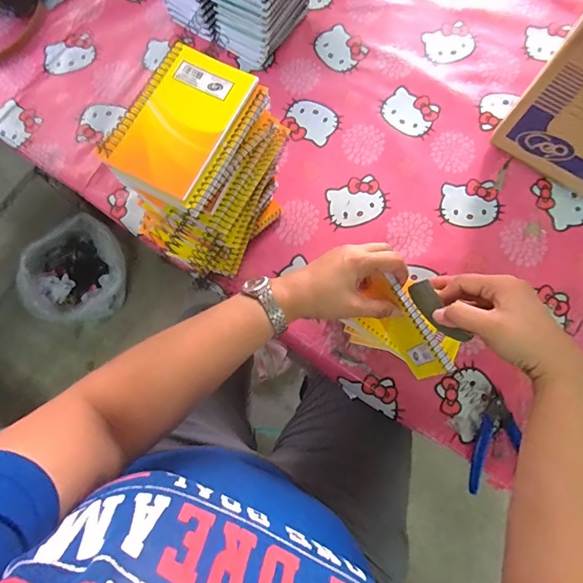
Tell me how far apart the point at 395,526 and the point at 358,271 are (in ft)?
1.025

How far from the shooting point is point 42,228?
1.130 m

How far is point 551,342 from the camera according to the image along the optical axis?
351mm

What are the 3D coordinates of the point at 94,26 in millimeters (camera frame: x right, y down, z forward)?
(-323, -435, 643)

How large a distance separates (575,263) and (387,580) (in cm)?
45.8

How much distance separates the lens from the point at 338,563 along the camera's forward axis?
11.34 inches

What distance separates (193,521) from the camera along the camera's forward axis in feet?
0.830

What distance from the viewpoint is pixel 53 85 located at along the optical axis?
24.15 inches

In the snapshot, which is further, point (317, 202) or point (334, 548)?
point (317, 202)

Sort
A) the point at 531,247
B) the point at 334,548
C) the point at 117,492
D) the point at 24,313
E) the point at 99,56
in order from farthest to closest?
the point at 24,313, the point at 99,56, the point at 531,247, the point at 334,548, the point at 117,492

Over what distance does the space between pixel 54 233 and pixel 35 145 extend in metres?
0.560

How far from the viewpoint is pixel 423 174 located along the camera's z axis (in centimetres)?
59.4

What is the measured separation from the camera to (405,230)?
1.879 feet

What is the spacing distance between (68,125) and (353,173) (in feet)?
1.439

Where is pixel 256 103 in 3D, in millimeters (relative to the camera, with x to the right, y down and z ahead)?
(-32, -166, 355)

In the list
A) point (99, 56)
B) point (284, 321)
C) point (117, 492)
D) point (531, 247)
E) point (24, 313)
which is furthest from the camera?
point (24, 313)

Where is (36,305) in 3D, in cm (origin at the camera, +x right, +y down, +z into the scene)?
(-61.1, 3.1, 95.1)

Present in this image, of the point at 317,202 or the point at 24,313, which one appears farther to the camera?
the point at 24,313

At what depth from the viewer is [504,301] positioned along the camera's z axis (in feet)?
1.230

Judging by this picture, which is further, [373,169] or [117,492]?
[373,169]

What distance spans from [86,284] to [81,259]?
0.075 meters

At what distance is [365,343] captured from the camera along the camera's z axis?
0.530m

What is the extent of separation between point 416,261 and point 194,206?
13.40 inches
